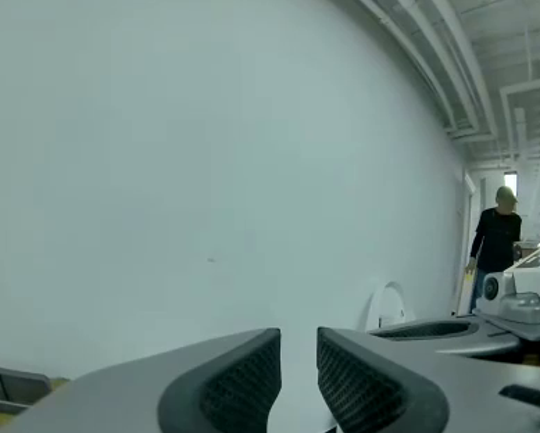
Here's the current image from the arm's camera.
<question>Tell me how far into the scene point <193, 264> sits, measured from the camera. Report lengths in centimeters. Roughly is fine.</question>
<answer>Roughly 58 centimeters</answer>
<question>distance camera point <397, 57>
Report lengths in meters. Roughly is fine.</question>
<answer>Roughly 1.29 meters</answer>
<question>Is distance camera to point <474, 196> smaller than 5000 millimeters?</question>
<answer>Yes</answer>
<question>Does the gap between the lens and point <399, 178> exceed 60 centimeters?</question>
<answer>Yes</answer>
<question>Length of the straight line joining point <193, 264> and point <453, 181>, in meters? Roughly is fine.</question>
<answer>Roughly 2.42 meters</answer>
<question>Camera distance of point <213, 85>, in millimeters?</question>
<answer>Roughly 627 millimeters</answer>
